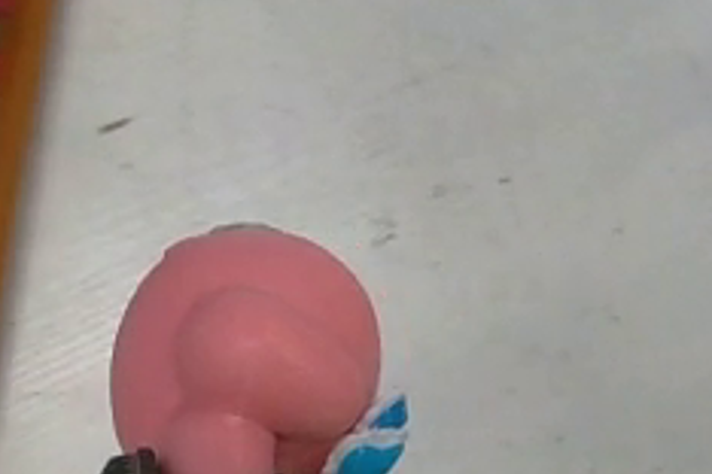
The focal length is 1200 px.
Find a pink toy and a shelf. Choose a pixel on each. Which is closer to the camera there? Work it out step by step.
Pink toy: at (251, 350), depth ≈ 14.0 cm
Shelf: at (7, 199), depth ≈ 44.3 cm
Compare the depths: 14.0 < 44.3
Closer: pink toy
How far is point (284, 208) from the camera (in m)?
0.46
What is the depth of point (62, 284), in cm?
46.1
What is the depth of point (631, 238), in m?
0.46
